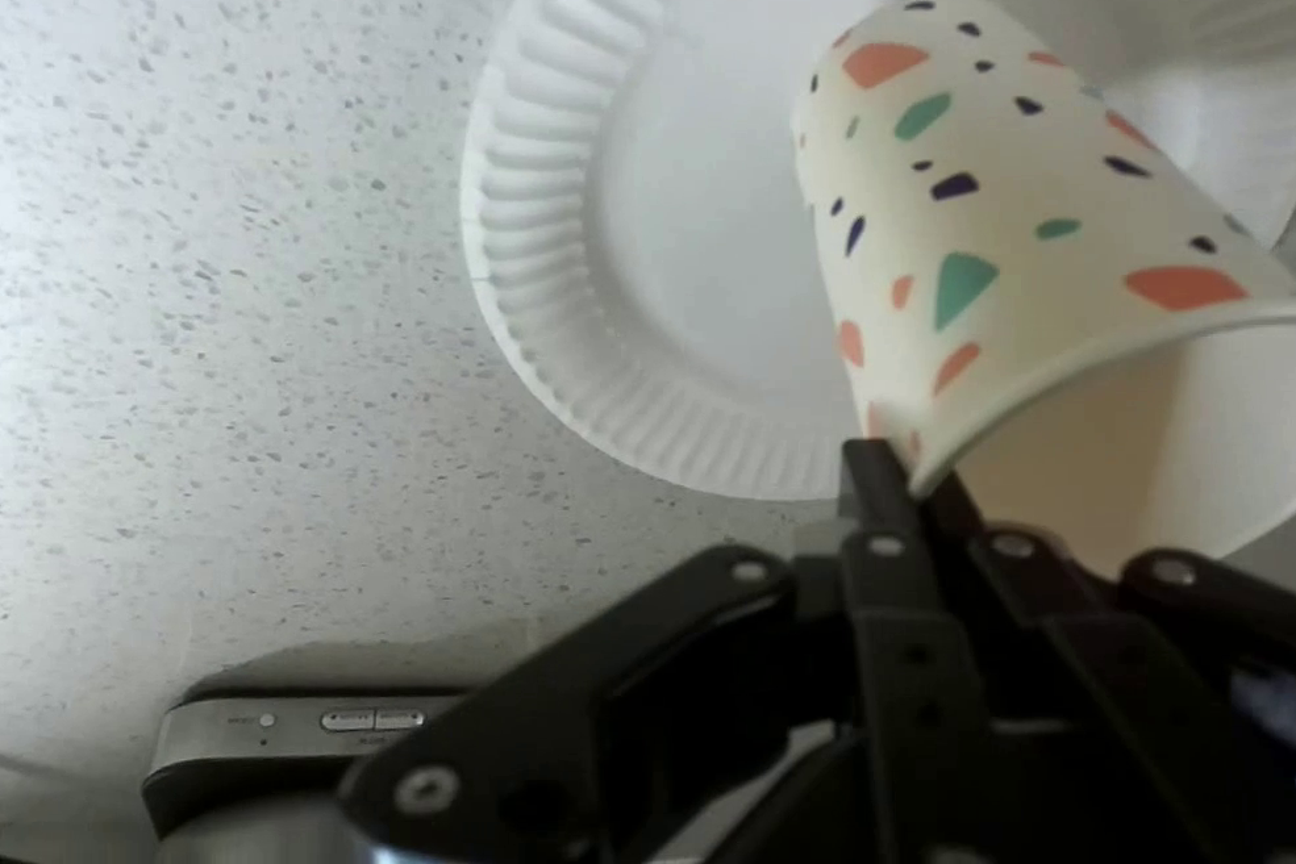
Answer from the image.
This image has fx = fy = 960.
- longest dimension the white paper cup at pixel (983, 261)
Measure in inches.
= 5.1
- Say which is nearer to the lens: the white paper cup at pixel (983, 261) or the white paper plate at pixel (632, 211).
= white paper cup
